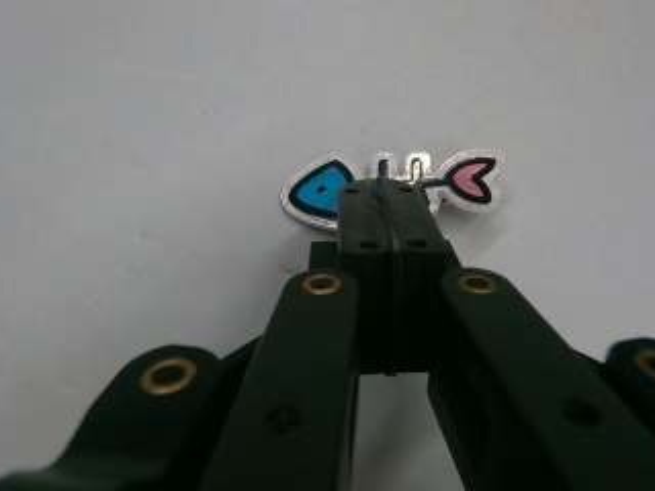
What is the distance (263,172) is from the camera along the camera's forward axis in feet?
0.396

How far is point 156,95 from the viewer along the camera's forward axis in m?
0.132

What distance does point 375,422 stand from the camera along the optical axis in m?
0.094

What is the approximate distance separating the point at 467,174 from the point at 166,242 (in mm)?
79

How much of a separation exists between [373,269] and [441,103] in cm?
7.9

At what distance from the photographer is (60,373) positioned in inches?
3.80

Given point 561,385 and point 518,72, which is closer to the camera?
point 561,385

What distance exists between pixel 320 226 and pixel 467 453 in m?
0.064

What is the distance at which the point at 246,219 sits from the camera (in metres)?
0.114

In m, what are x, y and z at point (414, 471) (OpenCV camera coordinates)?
(0.018, 0.046, 0.090)

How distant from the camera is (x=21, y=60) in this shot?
13.5 cm

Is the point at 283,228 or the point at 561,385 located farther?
the point at 283,228

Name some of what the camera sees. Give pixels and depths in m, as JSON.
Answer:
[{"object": "small fish-bone charm", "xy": [318, 191], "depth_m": 0.117}]

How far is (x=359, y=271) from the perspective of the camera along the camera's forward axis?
0.257ft

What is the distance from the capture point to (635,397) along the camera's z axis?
0.175ft

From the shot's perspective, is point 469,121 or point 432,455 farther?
point 469,121

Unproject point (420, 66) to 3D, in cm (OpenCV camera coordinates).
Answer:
(3.0, -5.8, 14.1)

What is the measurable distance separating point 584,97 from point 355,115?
0.076 metres
